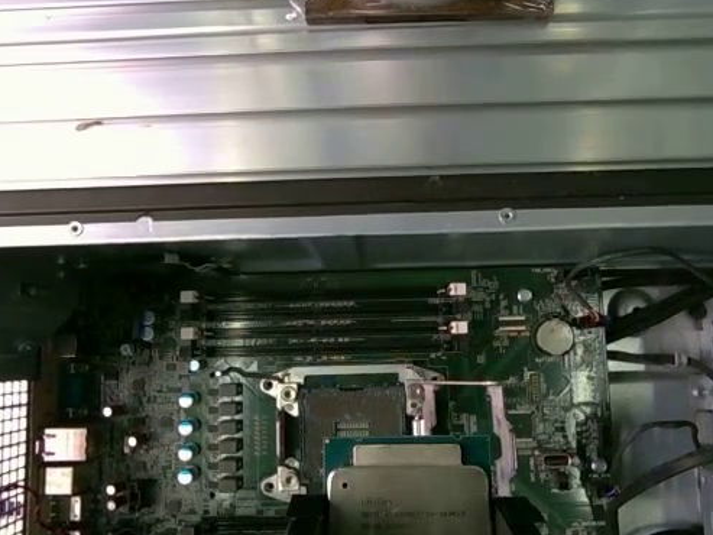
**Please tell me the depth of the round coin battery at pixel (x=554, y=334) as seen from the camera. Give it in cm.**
31.3

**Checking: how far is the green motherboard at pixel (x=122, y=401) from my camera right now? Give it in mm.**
327

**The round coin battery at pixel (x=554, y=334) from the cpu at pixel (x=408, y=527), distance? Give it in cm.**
20.1

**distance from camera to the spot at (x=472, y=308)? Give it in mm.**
323

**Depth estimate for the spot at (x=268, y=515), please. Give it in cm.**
31.3

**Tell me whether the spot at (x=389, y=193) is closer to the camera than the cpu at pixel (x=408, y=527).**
no

